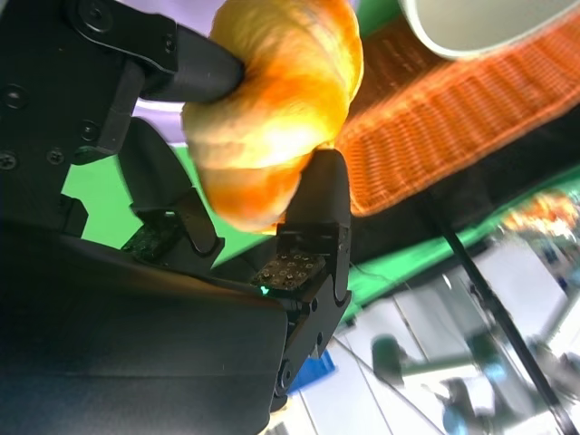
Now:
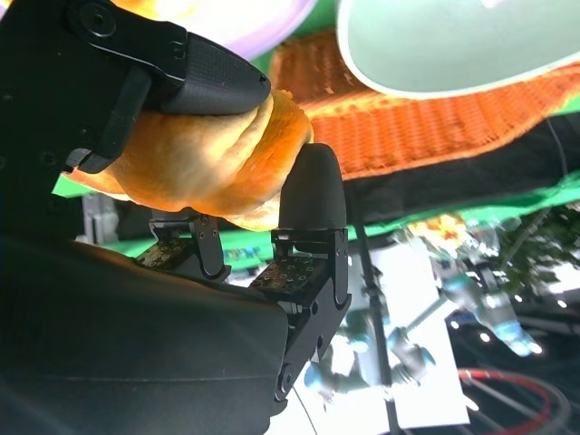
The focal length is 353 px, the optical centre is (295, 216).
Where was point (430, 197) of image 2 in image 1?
[515, 181]
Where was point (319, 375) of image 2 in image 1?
[461, 419]
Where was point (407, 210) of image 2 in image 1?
[495, 203]
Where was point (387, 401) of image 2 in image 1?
[563, 429]
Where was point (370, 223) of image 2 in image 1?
[460, 228]
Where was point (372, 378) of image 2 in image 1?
[526, 408]
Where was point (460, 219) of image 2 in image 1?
[560, 193]
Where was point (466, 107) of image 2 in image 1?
[531, 61]
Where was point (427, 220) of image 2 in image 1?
[522, 207]
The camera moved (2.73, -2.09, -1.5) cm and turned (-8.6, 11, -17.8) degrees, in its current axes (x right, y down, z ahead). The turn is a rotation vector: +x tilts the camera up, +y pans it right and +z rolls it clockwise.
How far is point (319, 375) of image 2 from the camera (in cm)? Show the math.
Match in image 1: (461, 419)
Lens distortion: small
Without the rotation = (461, 419) rotated by (8.6, -11, 17.8) degrees = (324, 372)
Shift in x = 324 - 319 = 5 px, too small to triangulate
Estimated depth: about 146.7 cm
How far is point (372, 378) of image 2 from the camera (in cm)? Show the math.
Match in image 1: (526, 408)
Lens distortion: small
Without the rotation = (526, 408) rotated by (8.6, -11, 17.8) degrees = (378, 374)
Shift in x = 378 - 372 = 6 px, too small to triangulate
Estimated depth: about 150.1 cm
